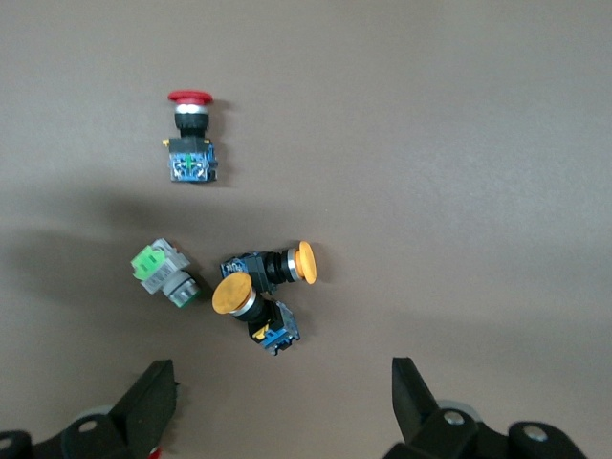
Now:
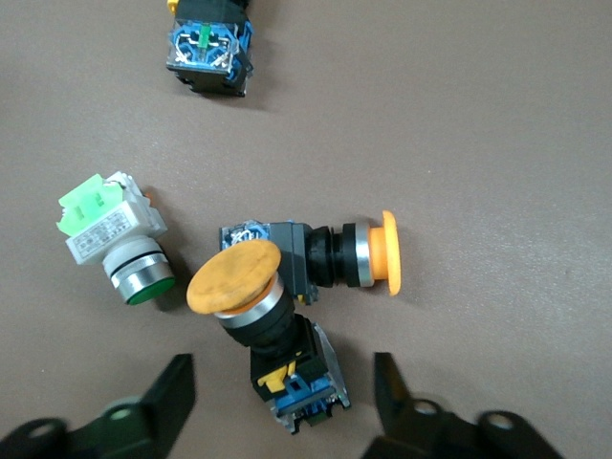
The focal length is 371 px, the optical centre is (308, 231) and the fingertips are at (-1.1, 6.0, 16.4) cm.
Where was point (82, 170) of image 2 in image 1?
[137, 241]
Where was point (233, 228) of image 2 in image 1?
[226, 263]
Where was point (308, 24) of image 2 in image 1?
[244, 130]
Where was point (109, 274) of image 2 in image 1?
[167, 295]
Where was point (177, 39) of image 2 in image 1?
[173, 163]
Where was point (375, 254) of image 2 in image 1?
[298, 266]
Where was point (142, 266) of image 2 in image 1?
[184, 288]
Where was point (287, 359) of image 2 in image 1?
[264, 323]
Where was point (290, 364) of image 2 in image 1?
[266, 326]
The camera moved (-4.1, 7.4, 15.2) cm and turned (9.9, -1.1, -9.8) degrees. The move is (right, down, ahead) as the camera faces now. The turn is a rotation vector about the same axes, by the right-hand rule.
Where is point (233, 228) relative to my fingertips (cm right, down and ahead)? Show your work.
In image 1: (226, 263)
Lens distortion: small
Corrected for the turn = (226, 263) rotated by (-9.9, 1.1, 9.8) degrees = (221, 314)
Disparity in y = 314 − 228 = 86 px
Pixels from centre = 314 − 231 = 83 px
Depth = (focal length × move down − pixels from centre × move ahead) / disparity = (371 × 7.4 − 83 × 15.2) / 86 = (2745.4 − 1261.6) / 86 = 1483.8 / 86 = 17.3 cm
Right of the camera = (x − centre x) × depth / focal length = (233 − 308) × 17.3 / 371 = -3.5 cm
Down from the camera = (y − centre y) × depth / focal length = (228 − 231) × 17.3 / 371 = -0.1 cm
From the fingertips = (right, down, depth) − fingertips = (-3.5, -0.1, 17.3) − (-1.1, 6.0, 16.4) = (-2.4, -6.1, 0.9) cm
Between the fingers? no
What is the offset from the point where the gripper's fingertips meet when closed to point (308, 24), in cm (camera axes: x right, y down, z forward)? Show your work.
In image 1: (244, 130)
Lens distortion: small
Corrected for the turn = (244, 130) rotated by (-9.9, 1.1, 9.8) degrees = (265, 188)
Disparity in y = 188 − 24 = 164 px
Pixels from centre = 188 − 231 = -43 px
Depth = (focal length × move down − pixels from centre × move ahead) / disparity = (371 × 7.4 − (-43) × 15.2) / 164 = (2745.4 − (-653.6)) / 164 = 3399 / 164 = 20.7 cm
Right of the camera = (x − centre x) × depth / focal length = (308 − 308) × 20.7 / 371 = 0.0 cm
Down from the camera = (y − centre y) × depth / focal length = (24 − 231) × 20.7 / 371 = -11.5 cm
From the fingertips = (right, down, depth) − fingertips = (0.0, -11.5, 20.7) − (-1.1, 6.0, 16.4) = (1.1, -17.5, 4.3) cm
Between the fingers? no
